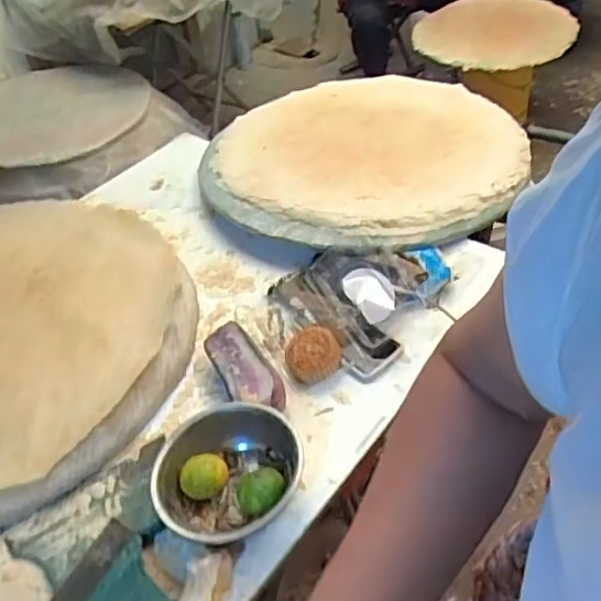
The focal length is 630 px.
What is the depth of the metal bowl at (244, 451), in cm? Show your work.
Edges: (151, 472), (301, 471)
True size ≈ 17.3 cm
Size in the image = √((301 - 151)² + (472 - 471)²) = 150 px
Depth = focal length × true size / size in the image = 630 × 17.3 / 150 = 72.7 cm
